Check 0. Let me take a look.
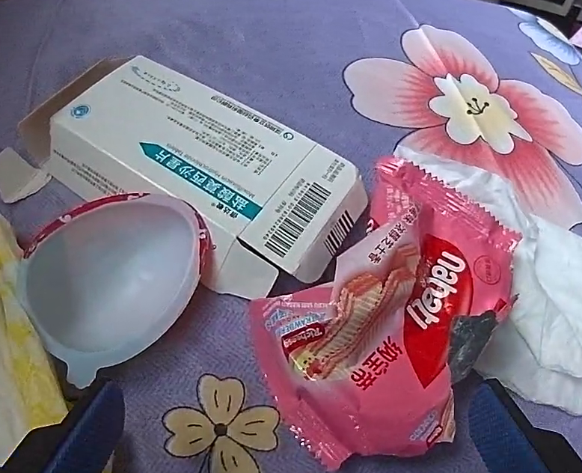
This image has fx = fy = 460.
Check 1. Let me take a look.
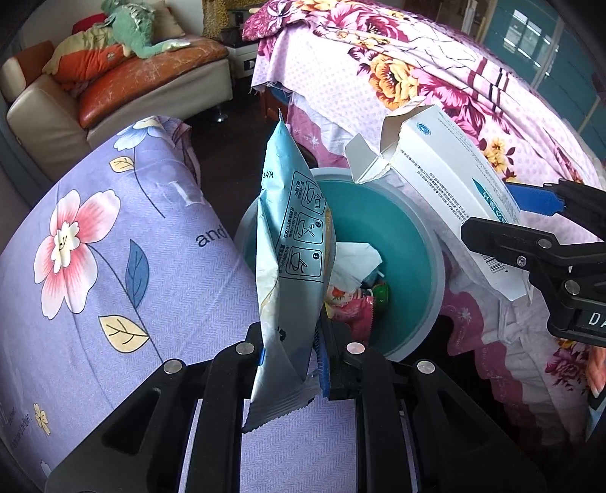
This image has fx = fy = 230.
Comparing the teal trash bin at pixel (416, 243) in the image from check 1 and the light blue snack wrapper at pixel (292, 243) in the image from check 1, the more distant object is the teal trash bin.
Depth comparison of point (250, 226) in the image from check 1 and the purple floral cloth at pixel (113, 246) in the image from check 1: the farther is point (250, 226) in the image from check 1.
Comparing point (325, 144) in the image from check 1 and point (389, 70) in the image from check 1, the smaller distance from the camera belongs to point (389, 70) in the image from check 1.
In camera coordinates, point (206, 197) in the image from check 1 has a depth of 80.6 cm.
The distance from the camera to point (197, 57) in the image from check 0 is 24.6 cm.
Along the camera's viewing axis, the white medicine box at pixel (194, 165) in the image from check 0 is 17.9 cm out.
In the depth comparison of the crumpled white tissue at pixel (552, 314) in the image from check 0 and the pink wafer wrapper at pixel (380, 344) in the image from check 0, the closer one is the pink wafer wrapper.
